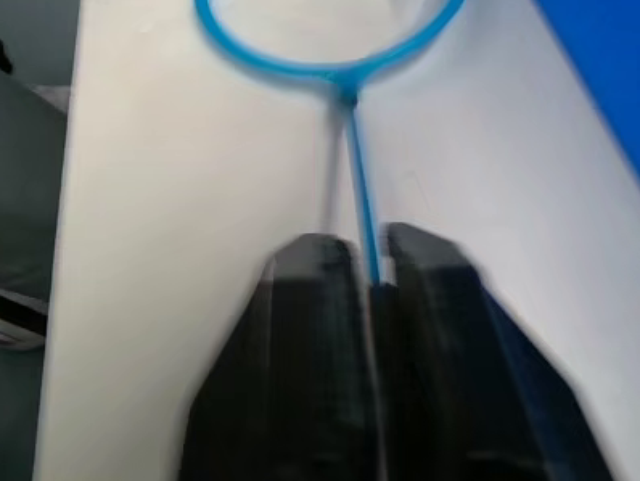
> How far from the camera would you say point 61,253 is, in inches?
5.1 inches
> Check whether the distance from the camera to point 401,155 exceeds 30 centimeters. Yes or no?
no
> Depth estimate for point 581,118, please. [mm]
141 millimeters
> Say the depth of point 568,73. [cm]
14.6 centimeters
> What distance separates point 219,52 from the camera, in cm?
15.4 centimeters
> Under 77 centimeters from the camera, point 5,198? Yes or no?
yes
